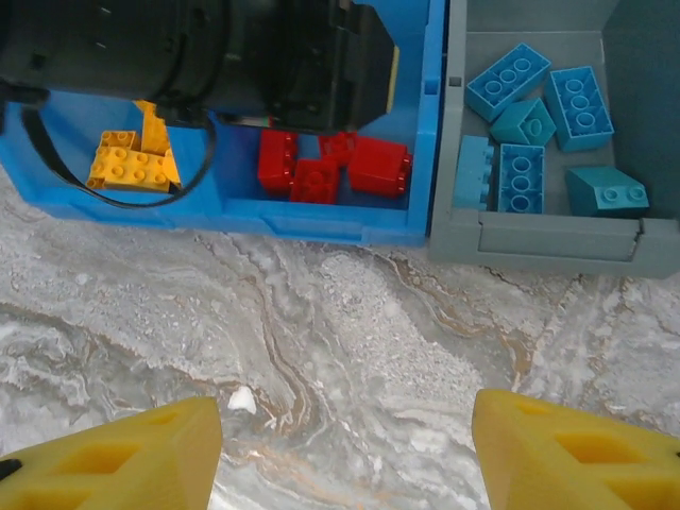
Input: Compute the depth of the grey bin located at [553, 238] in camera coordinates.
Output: 25.6 centimetres.
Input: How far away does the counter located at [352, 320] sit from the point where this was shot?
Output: 31.0 centimetres.
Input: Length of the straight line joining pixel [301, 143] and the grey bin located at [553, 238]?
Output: 21.5 centimetres.
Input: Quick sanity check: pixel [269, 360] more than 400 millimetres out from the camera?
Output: No.
